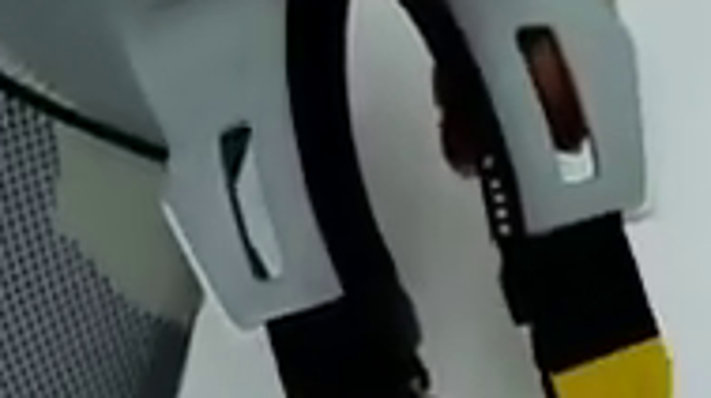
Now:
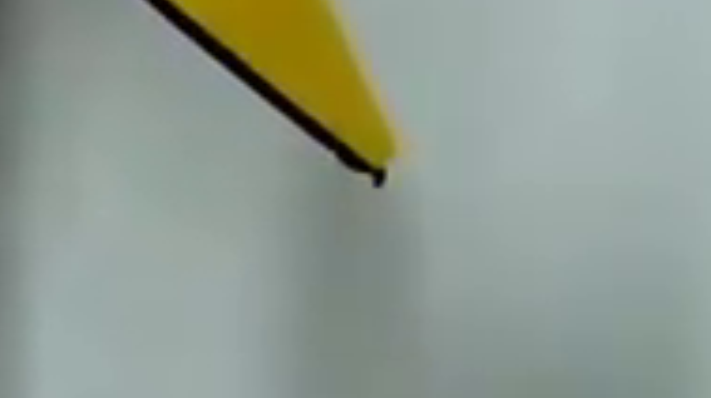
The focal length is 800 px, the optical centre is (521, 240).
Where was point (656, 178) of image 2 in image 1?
out of view
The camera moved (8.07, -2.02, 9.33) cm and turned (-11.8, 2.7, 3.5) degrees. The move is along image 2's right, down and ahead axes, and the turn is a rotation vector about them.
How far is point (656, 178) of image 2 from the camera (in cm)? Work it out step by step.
In image 1: out of view, so can't triangulate
Depth by eye ≈ 15.2 cm
